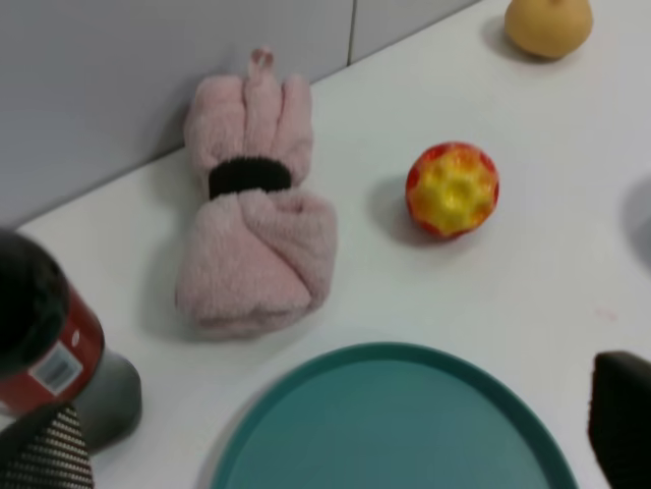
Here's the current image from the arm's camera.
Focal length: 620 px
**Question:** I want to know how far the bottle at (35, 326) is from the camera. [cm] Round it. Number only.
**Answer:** 25

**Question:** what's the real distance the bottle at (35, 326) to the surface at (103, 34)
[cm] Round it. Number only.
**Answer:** 21

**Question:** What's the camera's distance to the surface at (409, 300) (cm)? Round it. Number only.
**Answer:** 44

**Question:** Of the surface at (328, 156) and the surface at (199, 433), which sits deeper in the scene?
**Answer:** surface at (328, 156)

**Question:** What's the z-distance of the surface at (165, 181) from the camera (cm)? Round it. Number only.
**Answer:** 48

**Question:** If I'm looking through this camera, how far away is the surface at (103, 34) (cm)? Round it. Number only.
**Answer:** 39

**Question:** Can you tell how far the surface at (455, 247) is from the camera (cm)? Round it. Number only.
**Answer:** 47

